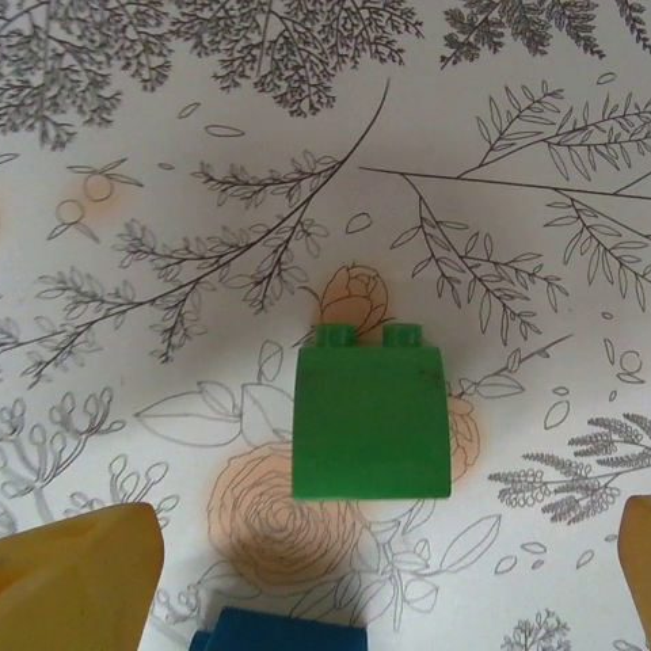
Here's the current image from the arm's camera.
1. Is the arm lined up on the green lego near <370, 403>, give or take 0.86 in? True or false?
true
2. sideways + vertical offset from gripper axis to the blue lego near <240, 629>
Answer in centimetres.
left: 3.6 cm, down: 5.1 cm
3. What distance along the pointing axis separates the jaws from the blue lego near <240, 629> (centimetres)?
~1.6 cm
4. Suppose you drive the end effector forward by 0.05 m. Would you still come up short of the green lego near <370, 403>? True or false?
false
